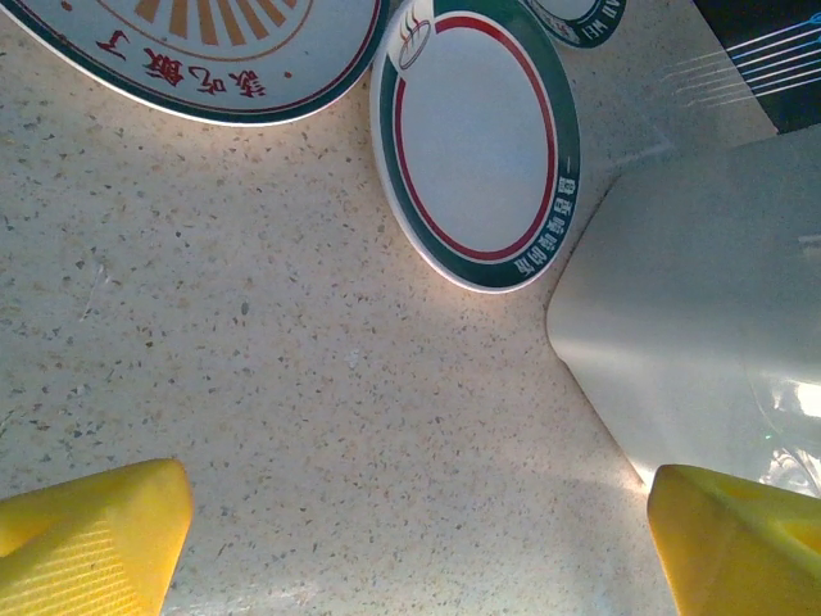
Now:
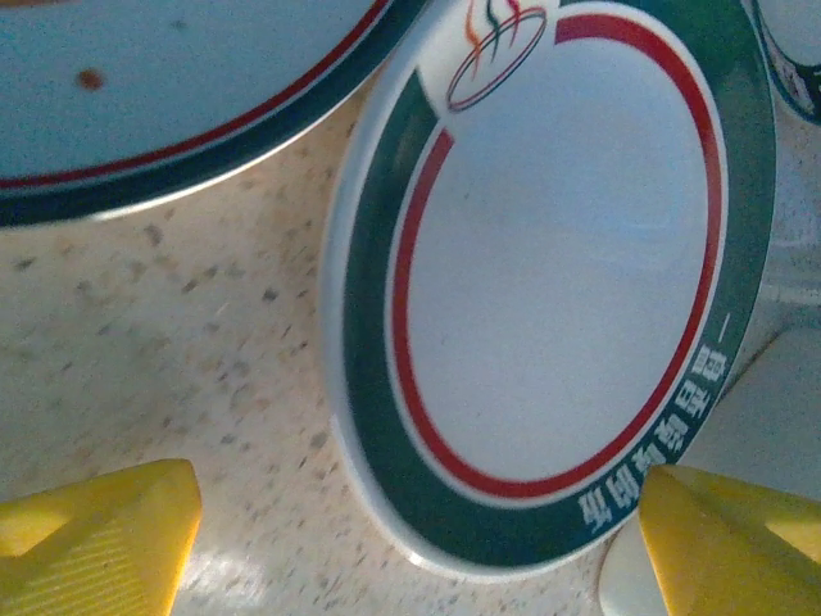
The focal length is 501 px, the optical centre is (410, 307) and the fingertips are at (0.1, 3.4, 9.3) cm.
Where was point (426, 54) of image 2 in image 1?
[389, 46]
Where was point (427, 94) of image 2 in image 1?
[392, 63]
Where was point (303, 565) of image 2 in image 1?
[388, 293]
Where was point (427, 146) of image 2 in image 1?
[396, 86]
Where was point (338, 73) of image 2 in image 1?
[361, 59]
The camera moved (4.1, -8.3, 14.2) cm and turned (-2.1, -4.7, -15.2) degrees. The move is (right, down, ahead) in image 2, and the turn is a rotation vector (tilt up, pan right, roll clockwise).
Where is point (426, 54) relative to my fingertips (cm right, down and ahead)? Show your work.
In image 1: (389, 46)
Lens distortion: small
With the camera's turn undone = (389, 46) rotated by (2.1, 4.7, 15.2) degrees = (503, 30)
Disparity in x = 503 − 426 = 77 px
Pixels from centre = 503 − 410 = 93 px
Depth = (focal length × move right − pixels from centre × move ahead) / disparity = (501 × 4.1 − 93 × 14.2) / 77 = (2054.1 − 1320.6) / 77 = 733.5 / 77 = 9.5 cm
Right of the camera = (x − centre x) × depth / focal length = (426 − 410) × 9.5 / 501 = 0.3 cm
Down from the camera = (y − centre y) × depth / focal length = (54 − 307) × 9.5 / 501 = -4.8 cm
From the fingertips = (right, down, depth) − fingertips = (0.3, -4.8, 9.5) − (0.1, 3.4, 9.3) = (0.2, -8.2, 0.2) cm
Between the fingers? no
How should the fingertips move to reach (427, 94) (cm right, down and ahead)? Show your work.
In image 1: (392, 63)
Lens distortion: small
With the camera's turn undone = (392, 63) rotated by (2.1, 4.7, 15.2) degrees = (501, 48)
Disparity in x = 501 − 427 = 74 px
Pixels from centre = 501 − 410 = 91 px
Depth = (focal length × move right − pixels from centre × move ahead) / disparity = (501 × 4.1 − 91 × 14.2) / 74 = (2054.1 − 1292.2) / 74 = 761.9 / 74 = 10.3 cm
Right of the camera = (x − centre x) × depth / focal length = (427 − 410) × 10.3 / 501 = 0.3 cm
Down from the camera = (y − centre y) × depth / focal length = (94 − 307) × 10.3 / 501 = -4.4 cm
From the fingertips = (right, down, depth) − fingertips = (0.3, -4.4, 10.3) − (0.1, 3.4, 9.3) = (0.2, -7.8, 1.0) cm
Between the fingers? no
